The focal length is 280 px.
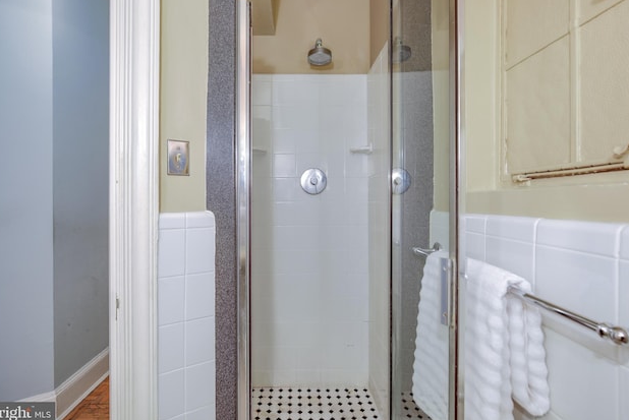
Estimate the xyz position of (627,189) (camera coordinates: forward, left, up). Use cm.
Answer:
(51, -56, 4)

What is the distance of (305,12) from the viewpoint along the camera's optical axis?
73.7 inches

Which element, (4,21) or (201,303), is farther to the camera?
(4,21)

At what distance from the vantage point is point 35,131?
143 cm

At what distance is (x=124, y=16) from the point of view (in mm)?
784

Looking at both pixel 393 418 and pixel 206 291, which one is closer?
pixel 206 291

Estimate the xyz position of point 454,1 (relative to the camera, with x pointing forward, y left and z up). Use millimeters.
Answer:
(634, -317, 474)

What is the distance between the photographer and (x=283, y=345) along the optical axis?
179cm

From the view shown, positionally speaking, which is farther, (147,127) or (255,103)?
(255,103)

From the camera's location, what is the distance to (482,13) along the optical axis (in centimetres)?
92

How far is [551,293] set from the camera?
25.4 inches

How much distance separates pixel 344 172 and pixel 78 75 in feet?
5.57

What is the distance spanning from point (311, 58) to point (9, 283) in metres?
2.02

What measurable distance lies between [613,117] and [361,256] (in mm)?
1362

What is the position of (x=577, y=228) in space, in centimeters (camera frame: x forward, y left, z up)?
(58, -54, -4)

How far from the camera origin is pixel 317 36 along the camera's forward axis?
1.88 meters

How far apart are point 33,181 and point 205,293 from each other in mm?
1305

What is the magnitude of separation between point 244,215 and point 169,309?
376 millimetres

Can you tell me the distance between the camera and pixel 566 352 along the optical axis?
62cm

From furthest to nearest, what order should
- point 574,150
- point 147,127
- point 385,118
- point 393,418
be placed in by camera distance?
point 385,118, point 393,418, point 147,127, point 574,150

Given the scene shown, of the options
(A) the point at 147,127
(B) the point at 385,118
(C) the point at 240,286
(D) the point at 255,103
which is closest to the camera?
(A) the point at 147,127

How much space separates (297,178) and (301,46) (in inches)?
35.4

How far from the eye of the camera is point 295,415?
1.53 meters
